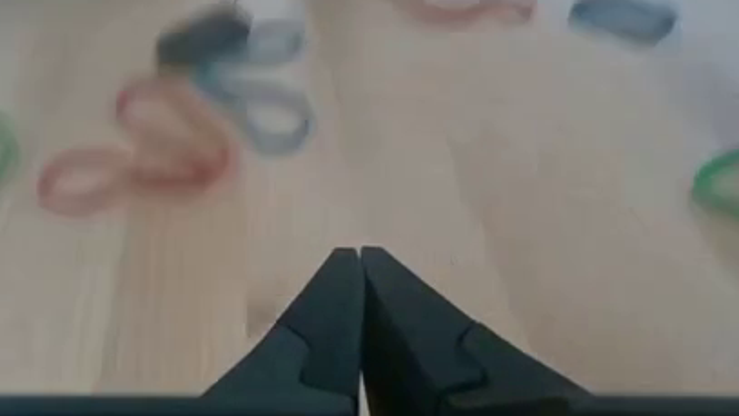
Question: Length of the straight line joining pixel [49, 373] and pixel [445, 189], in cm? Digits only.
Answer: 16.8

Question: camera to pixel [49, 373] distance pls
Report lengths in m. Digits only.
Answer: 0.175

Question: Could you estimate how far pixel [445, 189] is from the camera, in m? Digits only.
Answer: 0.261

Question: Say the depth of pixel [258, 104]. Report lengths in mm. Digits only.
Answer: 291

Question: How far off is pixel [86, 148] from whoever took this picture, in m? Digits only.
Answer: 0.253

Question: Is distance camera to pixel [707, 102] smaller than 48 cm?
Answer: Yes

